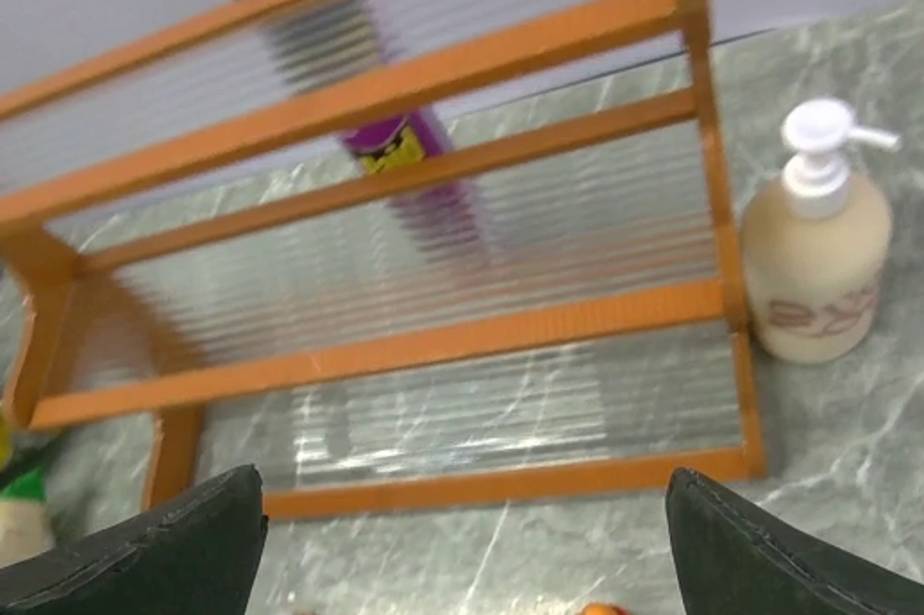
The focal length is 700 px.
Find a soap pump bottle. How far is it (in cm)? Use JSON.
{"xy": [815, 242], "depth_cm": 36.2}
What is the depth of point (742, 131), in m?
0.552
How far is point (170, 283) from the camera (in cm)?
49.8
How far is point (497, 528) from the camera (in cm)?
50.2
